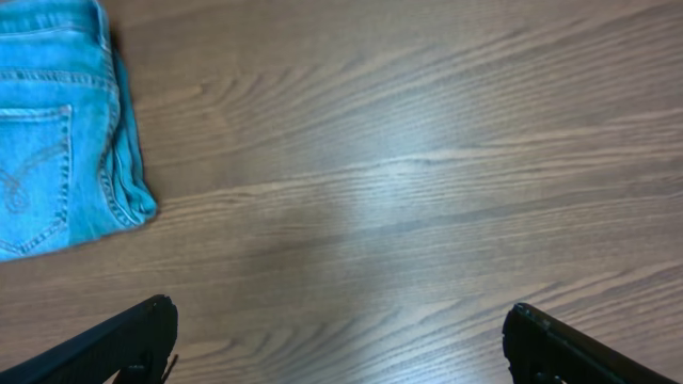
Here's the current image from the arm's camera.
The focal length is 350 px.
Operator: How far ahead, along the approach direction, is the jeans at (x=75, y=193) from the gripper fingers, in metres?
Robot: 0.22
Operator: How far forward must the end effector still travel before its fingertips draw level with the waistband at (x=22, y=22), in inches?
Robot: 12
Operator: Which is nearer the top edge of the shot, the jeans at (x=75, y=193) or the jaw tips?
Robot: the jeans at (x=75, y=193)
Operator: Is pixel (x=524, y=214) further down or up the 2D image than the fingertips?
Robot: up
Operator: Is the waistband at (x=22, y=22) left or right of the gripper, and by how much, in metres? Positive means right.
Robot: -0.31
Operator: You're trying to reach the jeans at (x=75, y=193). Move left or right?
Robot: left
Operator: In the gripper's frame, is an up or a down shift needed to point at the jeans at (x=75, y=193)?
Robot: down
